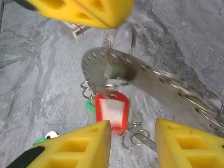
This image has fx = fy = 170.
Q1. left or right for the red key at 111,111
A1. left

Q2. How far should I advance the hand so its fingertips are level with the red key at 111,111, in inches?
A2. 0.8 inches

